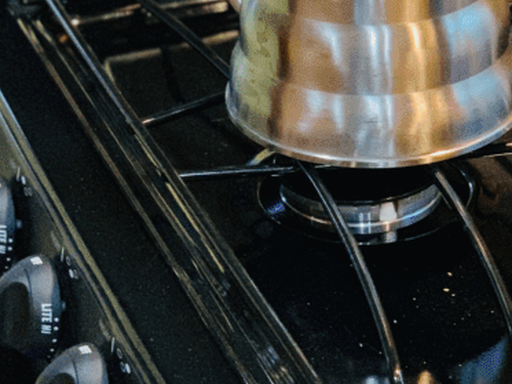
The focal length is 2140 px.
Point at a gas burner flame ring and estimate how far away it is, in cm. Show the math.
Position in the image: (362, 204)
Endpoints: (260, 201), (467, 201)
Apparent span = 467 - 260 = 207 px
Actual span: about 10.8 cm
Depth = focal length * actual span / apparent span = 2140 * 10.8 / 207 = 111.7 cm
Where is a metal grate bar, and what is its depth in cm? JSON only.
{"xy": [160, 167], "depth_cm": 115.9}
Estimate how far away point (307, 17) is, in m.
1.048
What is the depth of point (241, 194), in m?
1.168
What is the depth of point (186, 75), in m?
1.312
